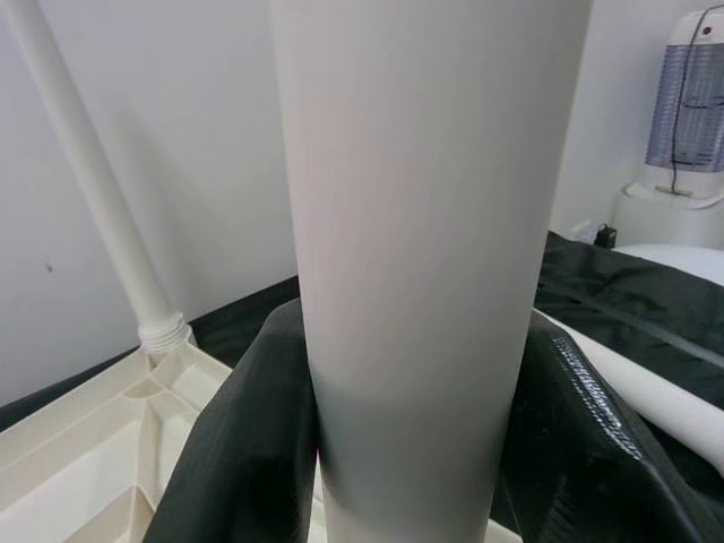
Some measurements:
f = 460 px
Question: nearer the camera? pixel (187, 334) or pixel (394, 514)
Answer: pixel (394, 514)

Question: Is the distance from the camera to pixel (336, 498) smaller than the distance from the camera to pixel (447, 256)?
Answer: no

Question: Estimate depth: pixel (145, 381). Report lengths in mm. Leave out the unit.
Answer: 490

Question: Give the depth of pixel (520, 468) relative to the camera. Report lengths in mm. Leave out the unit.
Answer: 69

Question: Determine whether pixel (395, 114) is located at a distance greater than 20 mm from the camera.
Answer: yes

